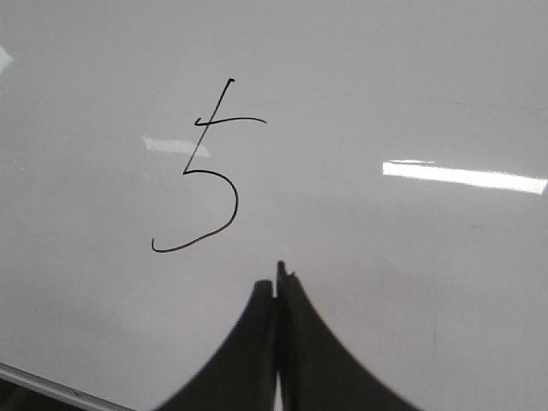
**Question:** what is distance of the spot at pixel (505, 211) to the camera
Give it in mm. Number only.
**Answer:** 337

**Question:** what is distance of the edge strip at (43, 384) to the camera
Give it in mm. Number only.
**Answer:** 492

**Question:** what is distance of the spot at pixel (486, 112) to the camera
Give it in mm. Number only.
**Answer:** 344

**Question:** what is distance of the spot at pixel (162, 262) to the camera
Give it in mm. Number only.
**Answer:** 440

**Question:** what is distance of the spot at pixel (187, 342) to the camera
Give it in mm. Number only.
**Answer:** 428

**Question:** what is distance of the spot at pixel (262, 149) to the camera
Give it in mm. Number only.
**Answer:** 408

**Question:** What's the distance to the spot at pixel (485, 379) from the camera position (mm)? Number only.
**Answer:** 334

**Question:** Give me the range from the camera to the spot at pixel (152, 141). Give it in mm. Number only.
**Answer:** 450

